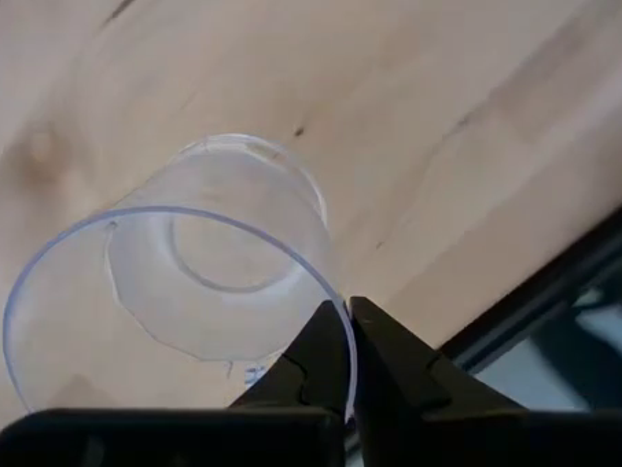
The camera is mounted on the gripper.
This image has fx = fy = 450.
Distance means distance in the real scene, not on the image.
Give an estimate of the distance between the spot at (x=48, y=44) and the spot at (x=474, y=17). Use a full sentence.
Answer: As the crow flies, the spot at (x=48, y=44) to the spot at (x=474, y=17) is 18 cm.
Estimate the camera's range to the spot at (x=72, y=48). Use a full sentence.
Answer: In camera coordinates, the spot at (x=72, y=48) has a depth of 18 cm.
I'd like the distance from the camera to the spot at (x=481, y=103). Use a full sentence.
Answer: Seen from the camera, the spot at (x=481, y=103) lies at a depth of 21 cm.
